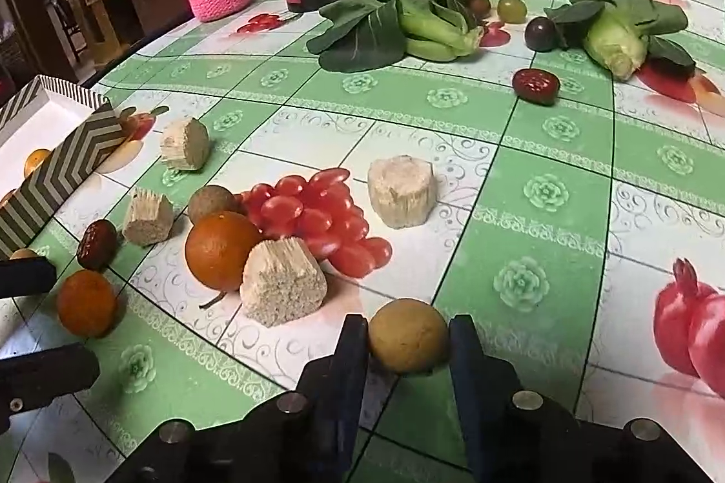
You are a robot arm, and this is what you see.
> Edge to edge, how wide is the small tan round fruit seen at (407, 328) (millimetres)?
Close to 23 millimetres.
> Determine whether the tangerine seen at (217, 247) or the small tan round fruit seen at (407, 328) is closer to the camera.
Closer: the small tan round fruit
